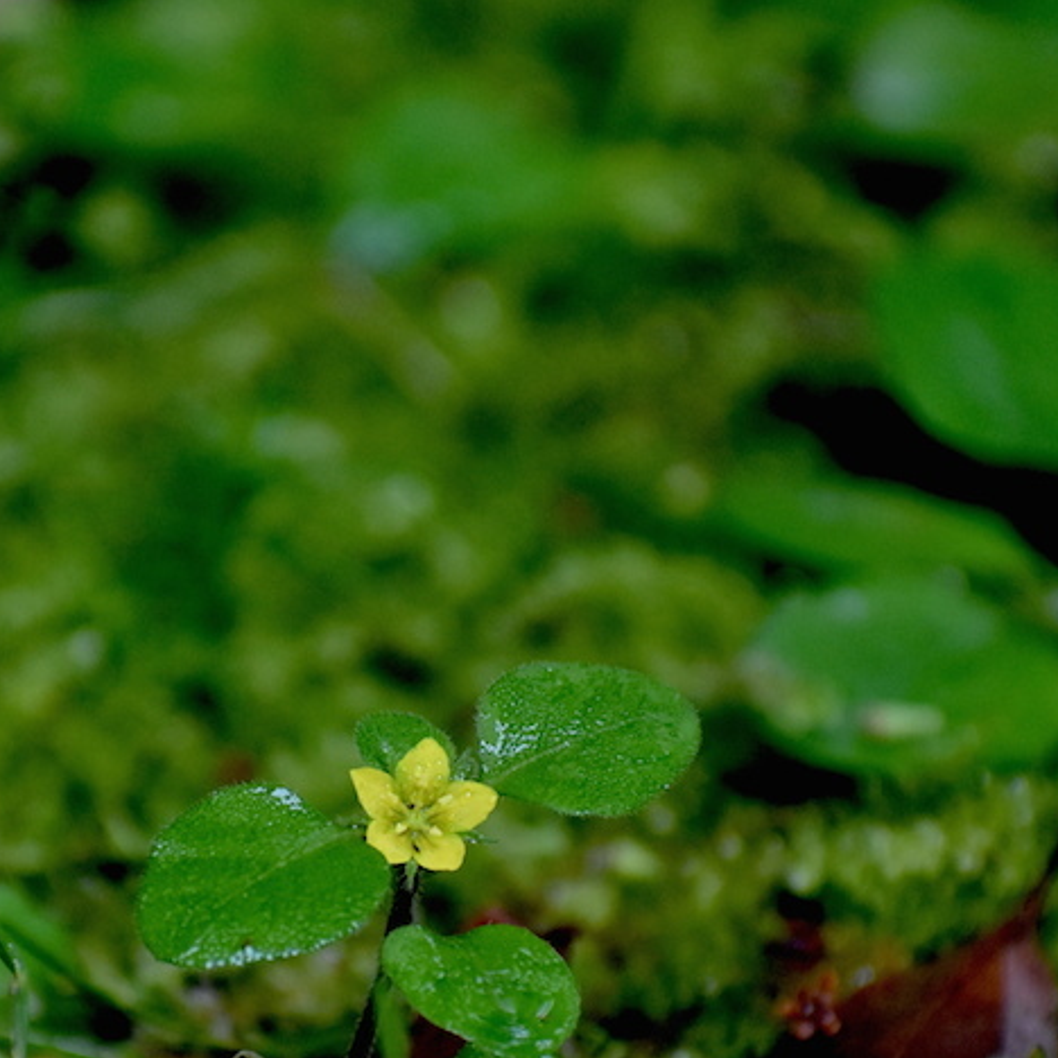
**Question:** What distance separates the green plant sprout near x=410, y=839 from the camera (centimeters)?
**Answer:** About 16.9 cm

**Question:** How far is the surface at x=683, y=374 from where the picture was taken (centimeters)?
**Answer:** About 29.0 cm

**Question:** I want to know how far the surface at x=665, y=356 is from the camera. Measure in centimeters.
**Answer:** About 29.3 cm

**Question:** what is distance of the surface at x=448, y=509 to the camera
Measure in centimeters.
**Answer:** About 26.8 cm

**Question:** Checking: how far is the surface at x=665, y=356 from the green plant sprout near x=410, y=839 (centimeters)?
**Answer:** About 14.9 cm

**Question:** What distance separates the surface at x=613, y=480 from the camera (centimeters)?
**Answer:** About 27.4 cm

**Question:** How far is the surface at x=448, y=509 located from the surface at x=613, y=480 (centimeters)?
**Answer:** About 2.5 cm

